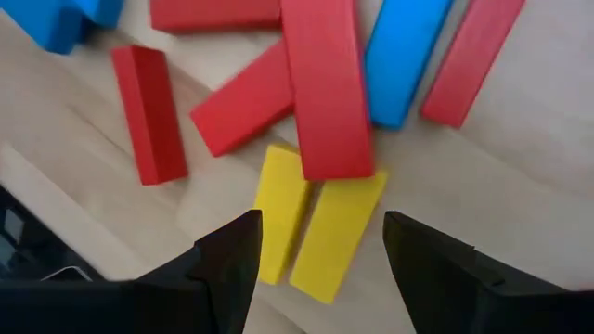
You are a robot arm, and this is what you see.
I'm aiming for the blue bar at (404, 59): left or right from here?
Right.
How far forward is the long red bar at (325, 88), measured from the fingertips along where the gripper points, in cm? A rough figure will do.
Roughly 3 centimetres.
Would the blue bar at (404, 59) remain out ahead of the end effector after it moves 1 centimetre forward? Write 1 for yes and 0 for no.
1
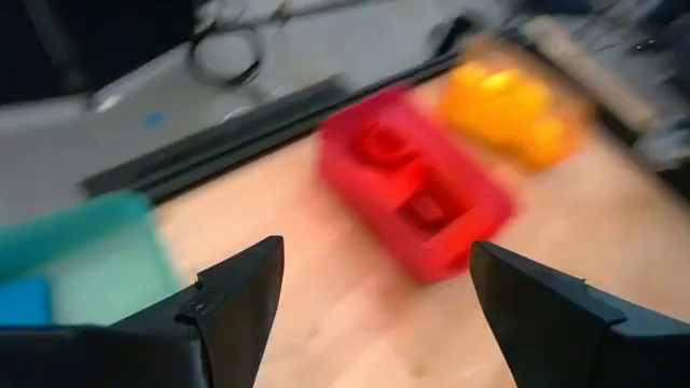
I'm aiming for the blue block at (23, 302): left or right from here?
Left.
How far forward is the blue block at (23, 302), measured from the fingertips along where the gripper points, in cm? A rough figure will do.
Roughly 10 centimetres.
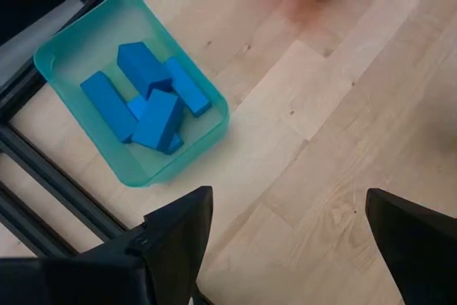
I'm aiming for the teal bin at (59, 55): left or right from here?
Left.
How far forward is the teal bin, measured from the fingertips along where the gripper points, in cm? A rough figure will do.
Roughly 24 centimetres.
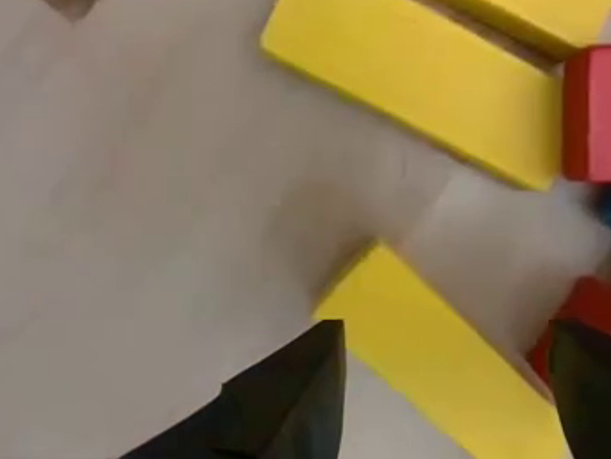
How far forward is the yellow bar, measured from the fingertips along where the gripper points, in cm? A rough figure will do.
Roughly 3 centimetres.
